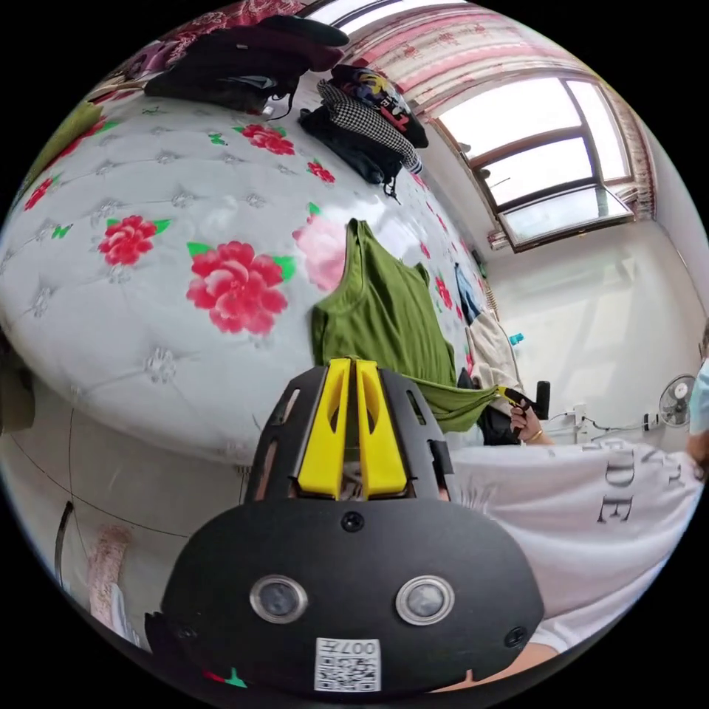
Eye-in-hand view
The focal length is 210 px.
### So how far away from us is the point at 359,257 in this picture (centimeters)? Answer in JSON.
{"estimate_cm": 44.4}

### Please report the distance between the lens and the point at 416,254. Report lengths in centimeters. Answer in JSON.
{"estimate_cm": 75.3}

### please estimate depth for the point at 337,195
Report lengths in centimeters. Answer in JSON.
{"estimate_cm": 47.7}

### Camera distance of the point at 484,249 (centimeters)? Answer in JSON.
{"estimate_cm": 211.3}

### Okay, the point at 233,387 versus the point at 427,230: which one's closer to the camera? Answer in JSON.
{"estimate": "point at 233,387"}

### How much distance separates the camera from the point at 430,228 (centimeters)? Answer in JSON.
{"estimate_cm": 105.0}

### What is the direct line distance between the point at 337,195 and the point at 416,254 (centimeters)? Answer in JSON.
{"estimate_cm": 40.5}

